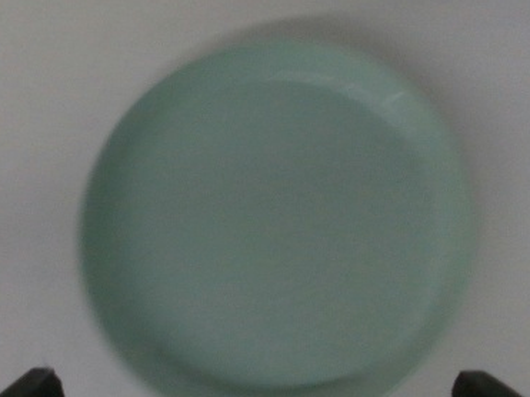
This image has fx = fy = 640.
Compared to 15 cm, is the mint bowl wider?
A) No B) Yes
B

